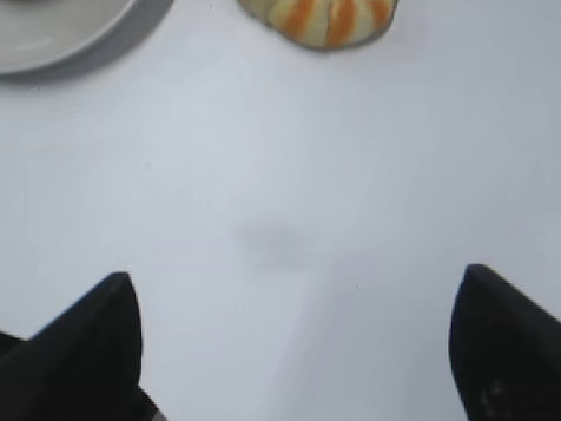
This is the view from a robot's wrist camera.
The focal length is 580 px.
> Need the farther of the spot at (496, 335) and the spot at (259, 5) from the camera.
The spot at (259, 5)
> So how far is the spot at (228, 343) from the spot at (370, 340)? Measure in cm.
8.2 centimetres
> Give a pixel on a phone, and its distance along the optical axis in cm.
Phone not visible
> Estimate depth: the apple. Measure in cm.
Not in the image
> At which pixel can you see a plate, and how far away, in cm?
(65, 18), 33.3 centimetres
